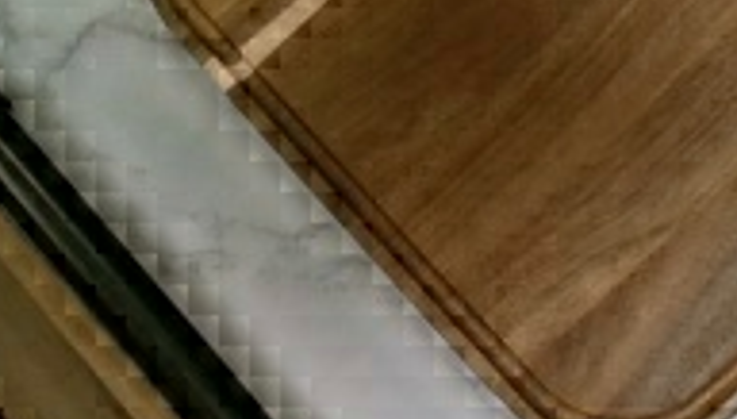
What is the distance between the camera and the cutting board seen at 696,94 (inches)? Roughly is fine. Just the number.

17

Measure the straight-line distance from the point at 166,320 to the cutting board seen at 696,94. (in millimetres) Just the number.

204

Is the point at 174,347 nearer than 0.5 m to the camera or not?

Yep.

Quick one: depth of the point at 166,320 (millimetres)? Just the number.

398

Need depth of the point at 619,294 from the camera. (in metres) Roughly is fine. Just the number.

0.43

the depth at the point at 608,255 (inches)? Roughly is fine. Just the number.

17

